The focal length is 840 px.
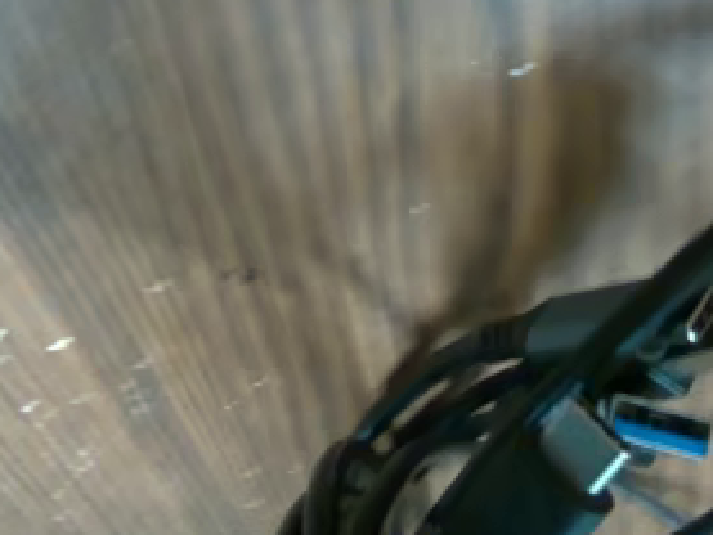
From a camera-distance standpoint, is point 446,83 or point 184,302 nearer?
point 446,83

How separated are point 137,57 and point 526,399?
67 millimetres

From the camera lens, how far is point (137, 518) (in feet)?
0.602

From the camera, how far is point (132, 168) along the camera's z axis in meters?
0.118

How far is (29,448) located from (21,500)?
0.066 feet

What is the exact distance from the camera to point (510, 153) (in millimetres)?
121

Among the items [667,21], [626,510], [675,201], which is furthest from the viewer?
[626,510]

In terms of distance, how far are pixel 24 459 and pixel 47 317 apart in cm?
4.4

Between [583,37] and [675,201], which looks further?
[675,201]

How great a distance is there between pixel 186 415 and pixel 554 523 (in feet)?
0.251

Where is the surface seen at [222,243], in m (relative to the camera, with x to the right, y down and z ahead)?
(-0.021, -0.004, 0.129)

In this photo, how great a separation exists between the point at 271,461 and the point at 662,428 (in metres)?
0.080

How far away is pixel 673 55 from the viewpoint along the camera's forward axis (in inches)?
4.44

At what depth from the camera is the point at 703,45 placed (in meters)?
0.112

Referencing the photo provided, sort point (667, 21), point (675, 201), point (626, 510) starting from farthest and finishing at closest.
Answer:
point (626, 510) > point (675, 201) > point (667, 21)

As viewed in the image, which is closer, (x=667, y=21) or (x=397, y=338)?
(x=667, y=21)

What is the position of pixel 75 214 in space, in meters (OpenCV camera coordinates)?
(-0.041, -0.007, 0.123)

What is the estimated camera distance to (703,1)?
0.354ft

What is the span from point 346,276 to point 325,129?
28 millimetres

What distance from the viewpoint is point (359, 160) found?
0.120m

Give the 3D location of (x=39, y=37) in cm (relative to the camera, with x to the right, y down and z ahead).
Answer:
(-3.8, -2.8, 10.3)

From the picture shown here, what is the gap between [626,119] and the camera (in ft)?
0.391

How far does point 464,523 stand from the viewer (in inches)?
4.35
